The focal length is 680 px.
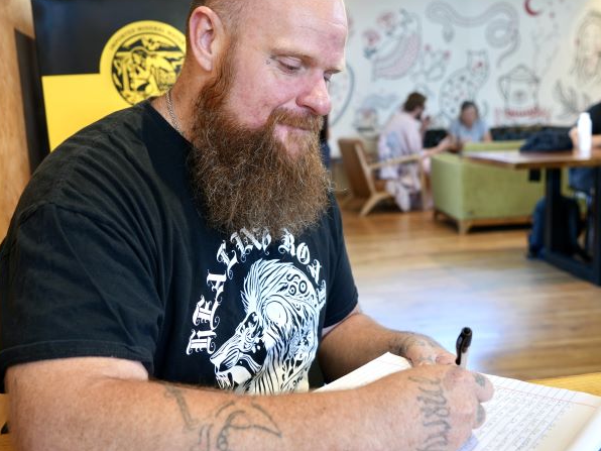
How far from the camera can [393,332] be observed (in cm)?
127

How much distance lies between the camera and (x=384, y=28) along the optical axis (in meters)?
8.94

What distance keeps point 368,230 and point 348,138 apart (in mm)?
1883

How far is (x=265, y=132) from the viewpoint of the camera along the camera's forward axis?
1117 millimetres

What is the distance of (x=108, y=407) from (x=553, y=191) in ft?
16.0

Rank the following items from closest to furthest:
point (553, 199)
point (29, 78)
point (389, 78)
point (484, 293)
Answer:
point (29, 78) → point (484, 293) → point (553, 199) → point (389, 78)

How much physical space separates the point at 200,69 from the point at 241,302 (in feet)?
1.29

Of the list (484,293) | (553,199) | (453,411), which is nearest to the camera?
(453,411)

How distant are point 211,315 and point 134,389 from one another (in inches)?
11.5

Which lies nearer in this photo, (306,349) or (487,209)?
(306,349)

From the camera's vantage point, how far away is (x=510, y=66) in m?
9.14

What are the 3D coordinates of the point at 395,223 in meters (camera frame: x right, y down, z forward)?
(0.98, -0.02, 7.02)

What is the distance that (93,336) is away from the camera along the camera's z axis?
30.7 inches

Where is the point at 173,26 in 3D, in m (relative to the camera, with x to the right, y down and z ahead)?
(-0.35, -0.54, 1.90)

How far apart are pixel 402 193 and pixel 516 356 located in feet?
15.3

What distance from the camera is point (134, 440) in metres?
0.72

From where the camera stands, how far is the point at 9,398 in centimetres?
77

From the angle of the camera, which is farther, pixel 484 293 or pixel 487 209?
pixel 487 209

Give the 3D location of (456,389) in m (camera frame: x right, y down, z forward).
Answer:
(0.19, 0.20, 0.82)

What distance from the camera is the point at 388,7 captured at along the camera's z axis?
892cm

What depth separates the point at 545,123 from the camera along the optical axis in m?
9.29

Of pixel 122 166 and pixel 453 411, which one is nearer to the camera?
pixel 453 411

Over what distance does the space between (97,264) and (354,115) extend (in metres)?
8.38
